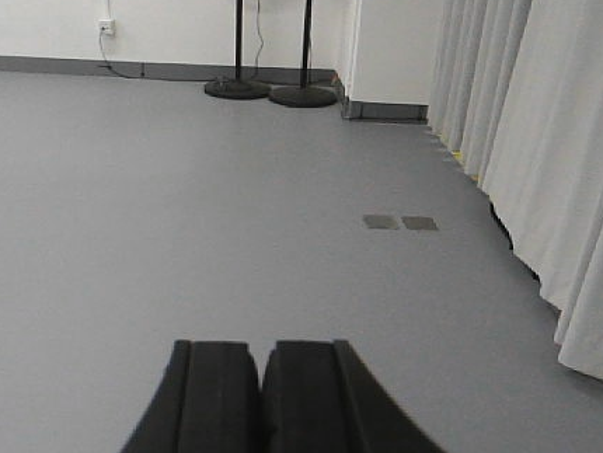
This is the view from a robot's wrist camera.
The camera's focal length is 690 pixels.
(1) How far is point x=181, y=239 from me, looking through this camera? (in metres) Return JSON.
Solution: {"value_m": 2.20}
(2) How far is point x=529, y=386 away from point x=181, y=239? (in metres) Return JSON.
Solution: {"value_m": 1.11}
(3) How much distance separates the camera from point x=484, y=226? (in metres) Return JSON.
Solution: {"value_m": 2.45}
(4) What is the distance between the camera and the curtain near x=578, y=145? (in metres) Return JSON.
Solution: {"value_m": 1.88}
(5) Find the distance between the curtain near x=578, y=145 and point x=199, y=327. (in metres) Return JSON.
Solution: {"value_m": 1.10}
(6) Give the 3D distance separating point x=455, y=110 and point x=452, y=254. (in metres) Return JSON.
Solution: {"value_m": 0.98}
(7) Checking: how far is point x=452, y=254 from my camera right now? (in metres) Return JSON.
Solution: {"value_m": 2.24}
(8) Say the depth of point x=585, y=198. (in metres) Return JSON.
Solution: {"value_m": 1.78}
